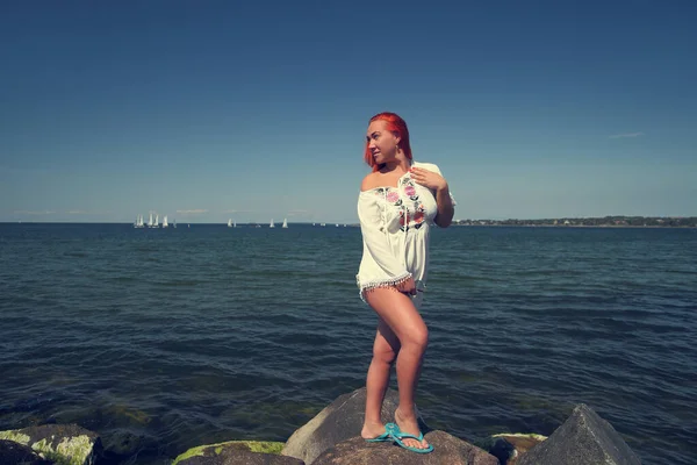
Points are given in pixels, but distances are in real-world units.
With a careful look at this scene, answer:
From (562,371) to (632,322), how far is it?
7543mm

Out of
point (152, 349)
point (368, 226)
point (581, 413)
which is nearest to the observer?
point (368, 226)

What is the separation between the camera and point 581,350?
12820 millimetres

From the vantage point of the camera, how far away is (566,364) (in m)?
11.6

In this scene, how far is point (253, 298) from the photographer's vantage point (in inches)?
842

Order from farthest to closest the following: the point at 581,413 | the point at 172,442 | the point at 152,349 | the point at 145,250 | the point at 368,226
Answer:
the point at 145,250 → the point at 152,349 → the point at 172,442 → the point at 581,413 → the point at 368,226

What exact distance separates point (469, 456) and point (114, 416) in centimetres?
686

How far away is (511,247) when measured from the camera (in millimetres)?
74562

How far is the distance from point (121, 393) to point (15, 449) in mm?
3511

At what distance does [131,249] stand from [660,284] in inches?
2393

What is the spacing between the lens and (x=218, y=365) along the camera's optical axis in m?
11.1

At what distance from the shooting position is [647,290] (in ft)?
81.3

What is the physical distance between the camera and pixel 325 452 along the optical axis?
14.3 feet

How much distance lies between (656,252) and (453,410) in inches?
2484

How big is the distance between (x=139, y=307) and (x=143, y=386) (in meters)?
9.94

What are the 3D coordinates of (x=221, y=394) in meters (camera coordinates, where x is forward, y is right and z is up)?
(9.43, -2.72, -3.47)

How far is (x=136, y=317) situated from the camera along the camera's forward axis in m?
16.7

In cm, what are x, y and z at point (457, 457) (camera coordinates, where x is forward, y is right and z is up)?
(426, 105, -217)

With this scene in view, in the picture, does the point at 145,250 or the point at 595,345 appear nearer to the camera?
the point at 595,345

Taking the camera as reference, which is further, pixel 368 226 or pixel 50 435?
pixel 50 435

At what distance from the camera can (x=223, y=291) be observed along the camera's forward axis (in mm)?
23625

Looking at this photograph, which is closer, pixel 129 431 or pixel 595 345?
pixel 129 431

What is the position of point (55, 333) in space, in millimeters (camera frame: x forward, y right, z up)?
(14219, -9474, -3246)
